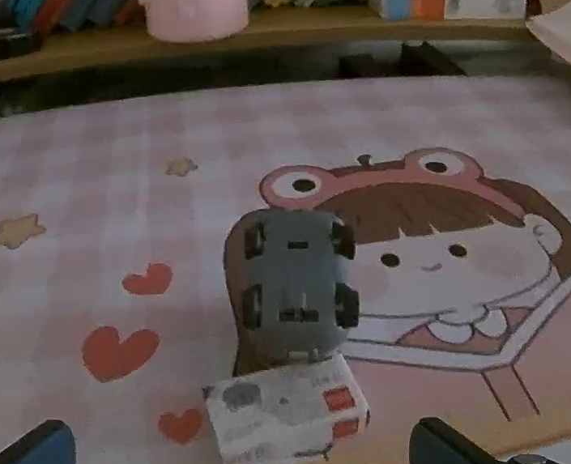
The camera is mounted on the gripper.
Question: How much distance separates the camera from the toy car at pixel column 298, row 284 in millimeters? Roughly is fine. Leave out the unit.
Answer: 209

Question: From the camera, how far is the desk mat at pixel column 15, row 321 in millimeters? Roughly is fine. Leave out the unit.
Answer: 253

Question: Is the separation between the small box at pixel column 287, row 420 and the camera under 90 mm? (yes/no)
Answer: No

Question: Checking: how far is pixel column 560, row 35 from my camera right now in millimeters? Roughly is fine. Leave out the unit.
Answer: 440

Question: Pixel column 566, row 141: less than 700 mm from camera? (yes/no)
Answer: Yes

